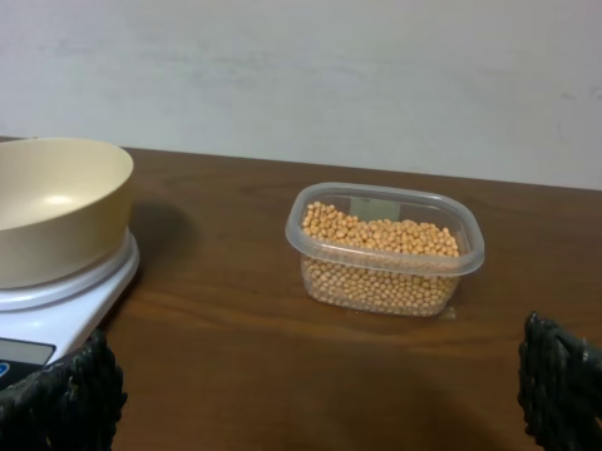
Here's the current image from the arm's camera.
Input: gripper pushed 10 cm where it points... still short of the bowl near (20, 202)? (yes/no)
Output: Yes.
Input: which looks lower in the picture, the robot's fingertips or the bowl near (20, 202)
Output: The robot's fingertips.
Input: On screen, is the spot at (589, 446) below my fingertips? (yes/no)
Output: Yes.
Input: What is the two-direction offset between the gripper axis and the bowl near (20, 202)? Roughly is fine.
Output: 27 cm to the left, then 7 cm down.
